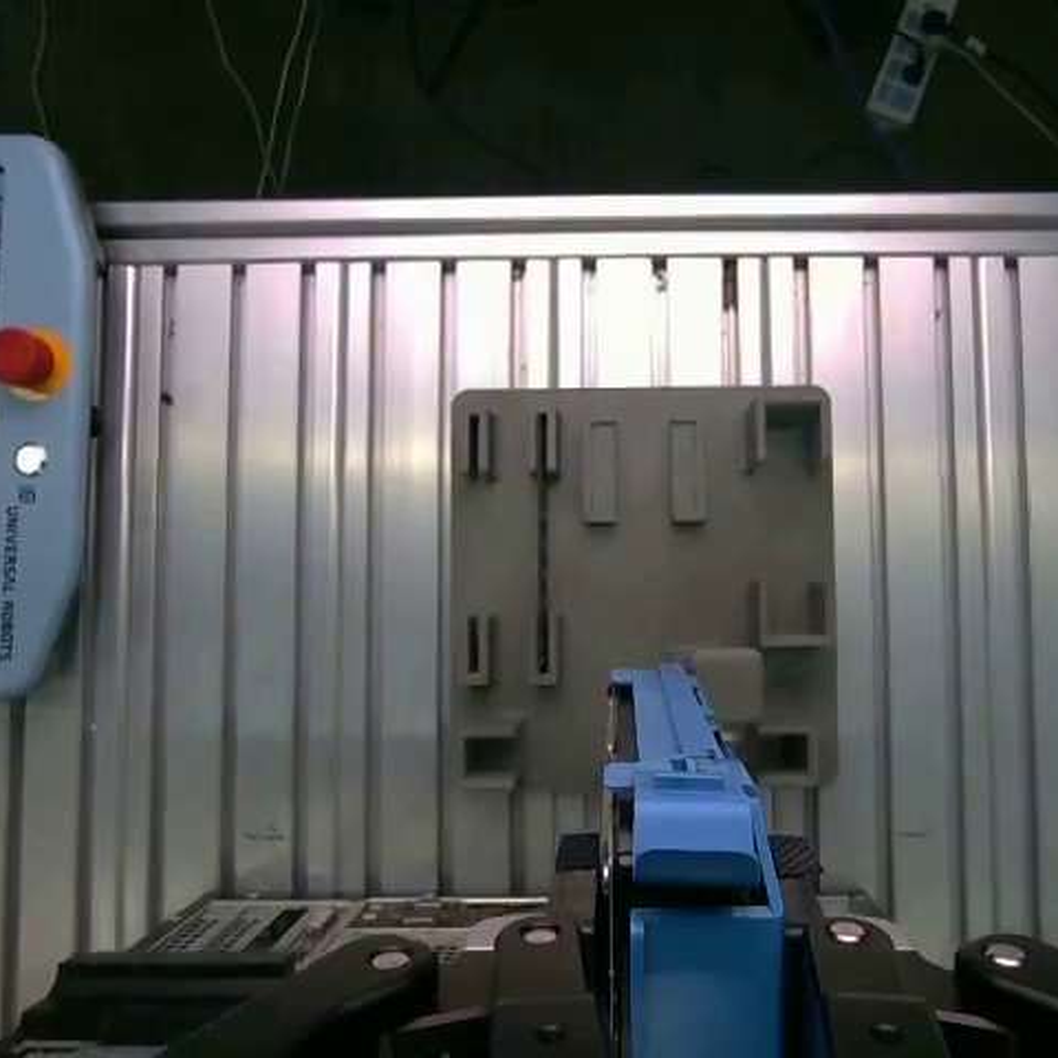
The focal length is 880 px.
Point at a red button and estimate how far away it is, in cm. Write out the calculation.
Pixel: (20, 362)
Opposite edges: (19, 329), (19, 386)
Apparent size = 386 − 329 = 57 px
Physical size ≈ 2.9 cm
Depth = focal length × physical size / apparent size = 880 × 2.9 / 57 = 44.8 cm
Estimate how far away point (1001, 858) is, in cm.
47.3
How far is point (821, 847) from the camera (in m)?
0.474
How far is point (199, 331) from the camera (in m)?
0.495
